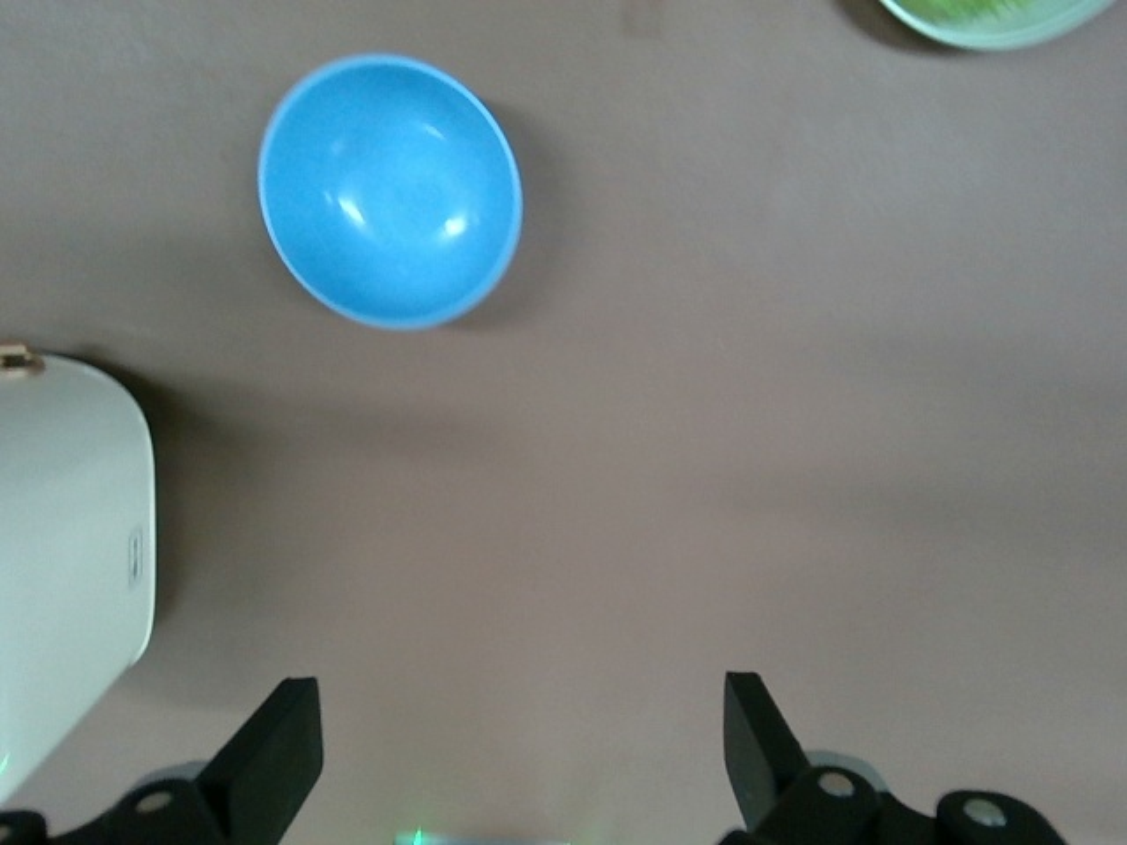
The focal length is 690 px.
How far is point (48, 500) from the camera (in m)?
0.34
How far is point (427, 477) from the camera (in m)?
0.47
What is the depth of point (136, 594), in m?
0.44
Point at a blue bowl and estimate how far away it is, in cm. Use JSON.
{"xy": [390, 180], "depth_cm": 39.8}
